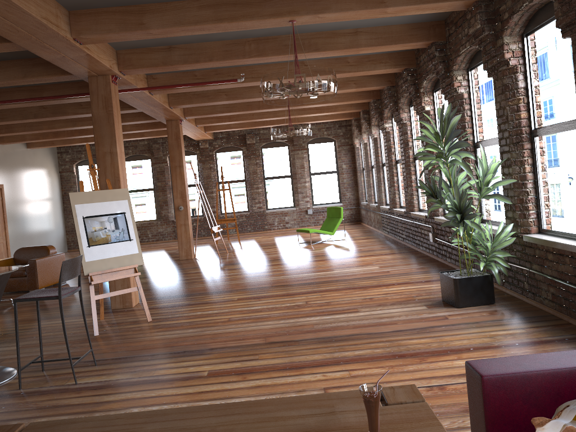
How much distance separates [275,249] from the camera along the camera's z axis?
11276mm

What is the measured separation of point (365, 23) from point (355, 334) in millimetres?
3952

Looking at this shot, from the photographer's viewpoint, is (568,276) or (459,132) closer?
(568,276)

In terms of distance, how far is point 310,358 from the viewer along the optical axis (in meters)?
4.03

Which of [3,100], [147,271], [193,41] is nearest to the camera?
[193,41]

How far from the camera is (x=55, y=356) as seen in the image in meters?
4.74

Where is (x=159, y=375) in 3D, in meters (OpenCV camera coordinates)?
(-1.03, 1.46, 3.97)

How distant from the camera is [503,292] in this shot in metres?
5.53

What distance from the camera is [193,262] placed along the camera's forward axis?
10433 mm

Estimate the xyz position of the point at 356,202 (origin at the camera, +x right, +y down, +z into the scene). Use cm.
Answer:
(219, 29, 1586)

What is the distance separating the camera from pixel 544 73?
4739 millimetres

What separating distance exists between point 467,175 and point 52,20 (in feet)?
16.8

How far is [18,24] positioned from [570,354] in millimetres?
4844

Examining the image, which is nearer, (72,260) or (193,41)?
(72,260)

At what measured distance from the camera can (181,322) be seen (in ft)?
18.4

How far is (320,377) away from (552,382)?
6.40 feet

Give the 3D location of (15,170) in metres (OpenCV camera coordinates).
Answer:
(-7.17, -0.59, 13.12)

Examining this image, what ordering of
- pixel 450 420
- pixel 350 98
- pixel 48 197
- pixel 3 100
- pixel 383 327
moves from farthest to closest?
pixel 48 197, pixel 350 98, pixel 3 100, pixel 383 327, pixel 450 420

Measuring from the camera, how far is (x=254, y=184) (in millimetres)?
15806

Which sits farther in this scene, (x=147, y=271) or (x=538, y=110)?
(x=147, y=271)

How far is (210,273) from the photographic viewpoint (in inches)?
348

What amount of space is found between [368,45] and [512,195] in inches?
107

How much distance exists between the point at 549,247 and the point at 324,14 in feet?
10.3
